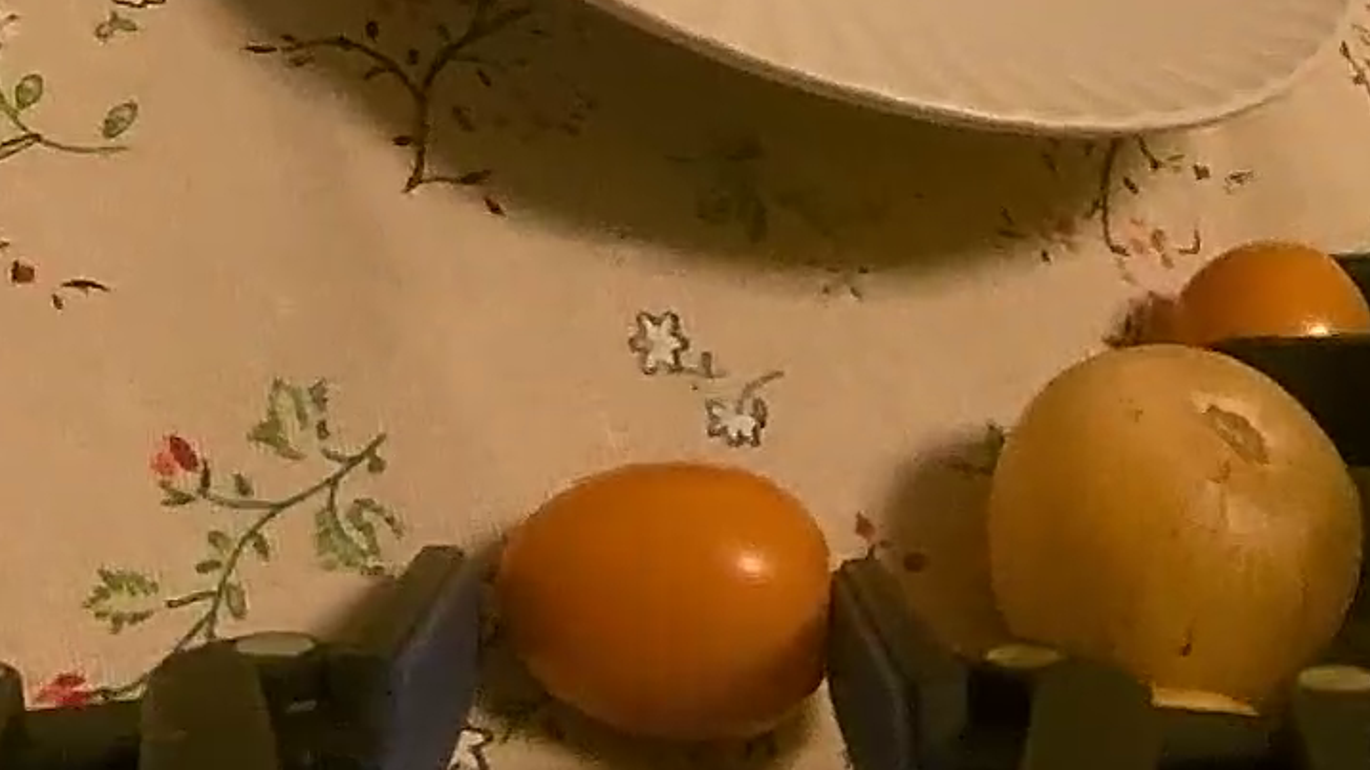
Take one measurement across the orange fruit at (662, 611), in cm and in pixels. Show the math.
Real size ≈ 3.2 cm
Opposite edges: (662, 463), (662, 749)
Apparent size = 749 − 463 = 286 px
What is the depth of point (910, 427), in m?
0.20
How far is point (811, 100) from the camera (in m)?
0.23
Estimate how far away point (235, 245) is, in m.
0.19
